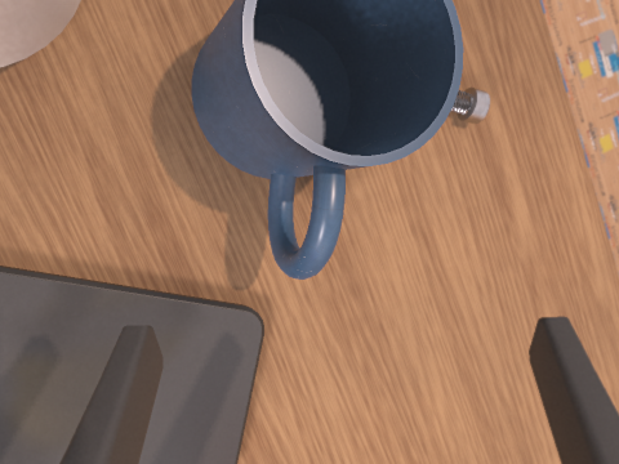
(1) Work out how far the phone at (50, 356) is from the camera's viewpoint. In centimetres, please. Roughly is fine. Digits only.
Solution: 21
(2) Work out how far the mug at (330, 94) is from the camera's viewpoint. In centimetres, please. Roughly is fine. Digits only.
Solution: 25
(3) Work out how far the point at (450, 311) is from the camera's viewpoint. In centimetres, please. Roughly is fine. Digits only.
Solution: 28
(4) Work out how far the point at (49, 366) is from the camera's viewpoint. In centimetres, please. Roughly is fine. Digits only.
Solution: 21
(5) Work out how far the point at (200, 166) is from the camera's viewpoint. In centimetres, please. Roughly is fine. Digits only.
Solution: 24
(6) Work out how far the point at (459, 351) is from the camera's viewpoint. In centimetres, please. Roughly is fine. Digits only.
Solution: 28
